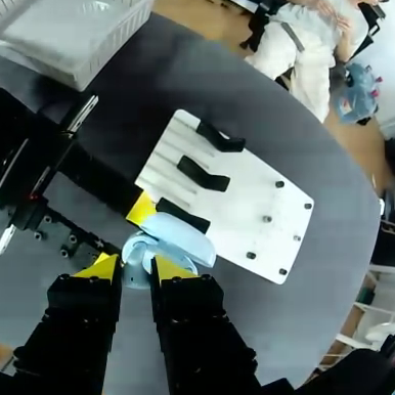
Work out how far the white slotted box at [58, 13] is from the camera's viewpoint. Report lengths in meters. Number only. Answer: 0.241
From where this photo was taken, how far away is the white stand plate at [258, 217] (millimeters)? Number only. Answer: 328
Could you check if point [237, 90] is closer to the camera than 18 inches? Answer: yep
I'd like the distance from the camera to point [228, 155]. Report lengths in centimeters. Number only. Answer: 31.7
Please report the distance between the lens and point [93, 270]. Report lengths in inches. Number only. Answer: 3.4
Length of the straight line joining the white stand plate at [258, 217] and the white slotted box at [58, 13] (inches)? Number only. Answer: 20.8
